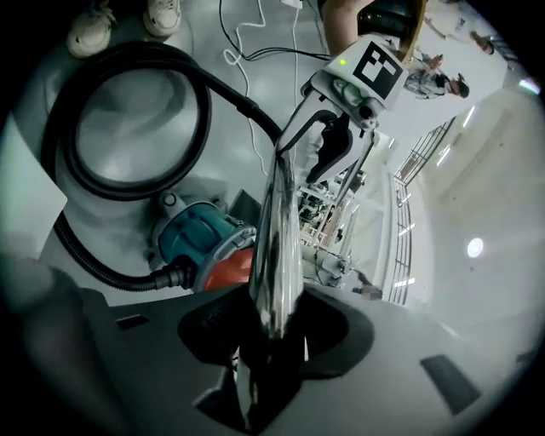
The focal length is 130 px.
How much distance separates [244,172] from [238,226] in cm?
45.9

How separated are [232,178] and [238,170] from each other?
0.204 ft

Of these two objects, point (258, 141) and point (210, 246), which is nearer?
point (210, 246)

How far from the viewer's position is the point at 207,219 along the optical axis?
1.254 ft

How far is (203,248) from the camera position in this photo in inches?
13.04

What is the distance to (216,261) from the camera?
12.29 inches

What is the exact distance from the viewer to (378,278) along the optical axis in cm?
237.2

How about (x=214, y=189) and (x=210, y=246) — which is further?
(x=214, y=189)

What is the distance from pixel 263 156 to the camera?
827mm

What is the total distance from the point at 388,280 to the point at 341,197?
234.5 centimetres

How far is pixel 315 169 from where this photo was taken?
0.189 m

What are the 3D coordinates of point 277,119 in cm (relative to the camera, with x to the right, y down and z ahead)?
(0.3, -69.1, 74.4)

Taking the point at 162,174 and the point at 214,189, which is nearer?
the point at 162,174

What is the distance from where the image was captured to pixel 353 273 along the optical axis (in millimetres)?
1133

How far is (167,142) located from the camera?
0.297 meters

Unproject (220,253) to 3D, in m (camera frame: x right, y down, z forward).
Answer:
(-0.151, 0.087, 0.322)

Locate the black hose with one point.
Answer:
(203,101)

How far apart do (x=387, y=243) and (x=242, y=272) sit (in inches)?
155.02
